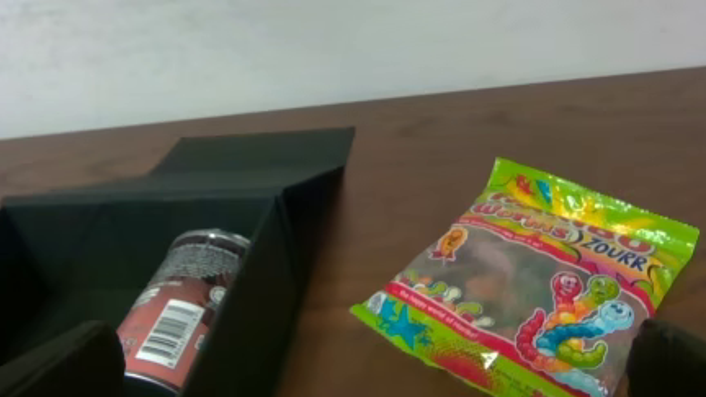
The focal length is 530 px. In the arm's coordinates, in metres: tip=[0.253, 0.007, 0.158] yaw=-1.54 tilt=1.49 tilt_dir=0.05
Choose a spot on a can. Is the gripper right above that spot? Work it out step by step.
Can: at (164, 330)
Where the gripper would land: below the picture
Offset right in the picture ≈ -0.119 m
Offset up in the picture ≈ 0.123 m
Picture right, in the arm's axes = (cos(yaw), sin(yaw)) = (cos(-1.54), sin(-1.54)) = (0.031, -1.000)
Picture up, in the arm's axes = (-sin(yaw), cos(yaw)) = (1.000, 0.031)
Move = offset right * picture right + offset up * picture up = -0.119 * (0.031, -1.000) + 0.123 * (1.000, 0.031) = (0.119, 0.123) m
Target = tip + move = (0.253, 0.007) + (0.119, 0.123) = (0.372, 0.130) m
Distance to move = sqrt(0.119^2 + 0.123^2) = 0.171 m
Lined up (within 0.02 m)? 0.171 >= 0.02, so no
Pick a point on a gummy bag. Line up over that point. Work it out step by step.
Gummy bag: at (520, 303)
Where the gripper would land: below the picture
Offset right in the picture ≈ 0.061 m
Offset up in the picture ≈ 0.152 m
Picture right, in the arm's axes = (cos(yaw), sin(yaw)) = (cos(-1.54), sin(-1.54)) = (0.031, -1.000)
Picture up, in the arm's axes = (-sin(yaw), cos(yaw)) = (1.000, 0.031)
Move = offset right * picture right + offset up * picture up = 0.061 * (0.031, -1.000) + 0.152 * (1.000, 0.031) = (0.154, -0.056) m
Target = tip + move = (0.253, 0.007) + (0.154, -0.056) = (0.407, -0.049) m
Distance to move = sqrt(0.154^2 + (-0.056)^2) = 0.164 m
Lined up before moving (within 0.02 m)? 0.164 >= 0.02, so no
